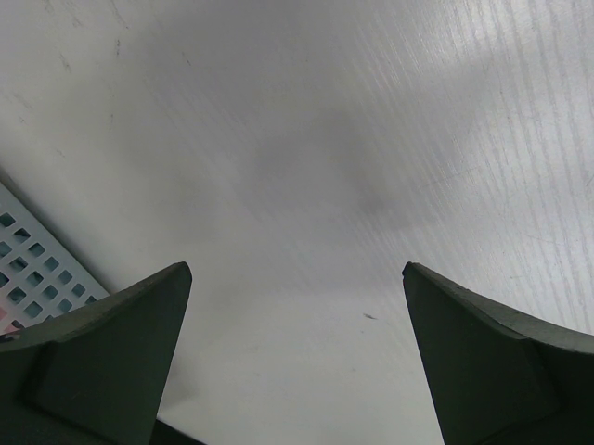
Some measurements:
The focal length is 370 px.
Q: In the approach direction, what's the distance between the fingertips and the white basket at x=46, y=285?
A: The white basket at x=46, y=285 is 0.7 inches ahead.
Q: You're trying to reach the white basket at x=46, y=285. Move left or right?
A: It's left for the white basket at x=46, y=285.
